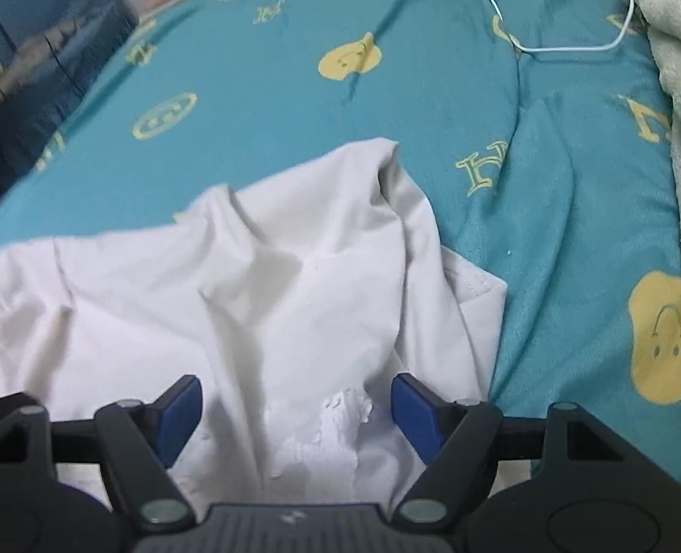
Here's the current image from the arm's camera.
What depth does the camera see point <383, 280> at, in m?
0.183 metres
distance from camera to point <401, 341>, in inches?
6.6 inches
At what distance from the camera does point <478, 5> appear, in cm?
41.0 centimetres
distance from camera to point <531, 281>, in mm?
212 millimetres
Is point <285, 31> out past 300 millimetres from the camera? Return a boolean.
True
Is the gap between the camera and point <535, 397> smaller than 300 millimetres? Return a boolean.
True
